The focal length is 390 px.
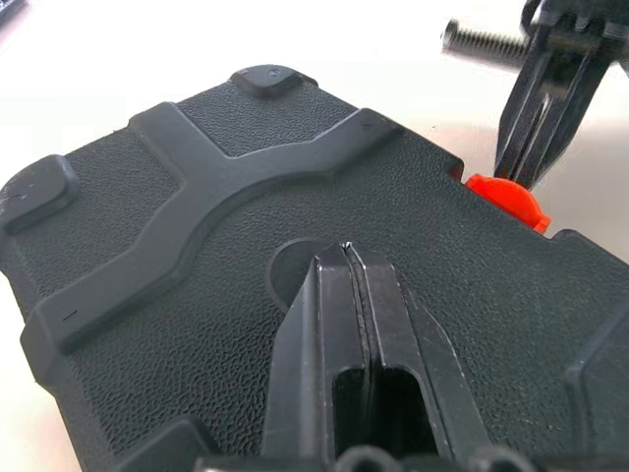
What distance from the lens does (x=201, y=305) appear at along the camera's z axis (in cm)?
10.5

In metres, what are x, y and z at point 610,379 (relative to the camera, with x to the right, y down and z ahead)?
(0.071, 0.034, 0.091)

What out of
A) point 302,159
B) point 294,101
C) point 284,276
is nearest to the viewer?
point 284,276

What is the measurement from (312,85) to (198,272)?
0.097 metres

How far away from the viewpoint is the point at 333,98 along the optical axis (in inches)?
6.22

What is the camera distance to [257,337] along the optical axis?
99 mm

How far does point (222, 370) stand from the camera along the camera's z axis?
0.095 m

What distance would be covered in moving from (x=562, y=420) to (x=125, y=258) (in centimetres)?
12.0

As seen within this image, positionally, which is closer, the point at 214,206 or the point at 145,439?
the point at 145,439

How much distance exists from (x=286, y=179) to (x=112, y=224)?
0.058 metres

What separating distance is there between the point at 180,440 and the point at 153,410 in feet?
0.038

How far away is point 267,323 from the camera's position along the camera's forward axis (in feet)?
0.329

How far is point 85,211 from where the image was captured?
13.0 centimetres

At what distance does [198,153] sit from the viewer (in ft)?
0.459

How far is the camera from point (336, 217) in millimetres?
121

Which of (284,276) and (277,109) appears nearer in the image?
(284,276)

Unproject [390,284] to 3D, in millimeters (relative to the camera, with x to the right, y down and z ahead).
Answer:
(15, 9, 76)

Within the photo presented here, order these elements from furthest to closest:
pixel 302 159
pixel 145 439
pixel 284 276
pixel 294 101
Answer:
1. pixel 294 101
2. pixel 302 159
3. pixel 284 276
4. pixel 145 439

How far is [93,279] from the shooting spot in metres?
0.110

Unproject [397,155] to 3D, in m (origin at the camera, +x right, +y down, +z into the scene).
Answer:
(0.030, -0.029, 0.137)

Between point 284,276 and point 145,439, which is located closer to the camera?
point 145,439

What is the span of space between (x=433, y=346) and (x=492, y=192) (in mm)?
85
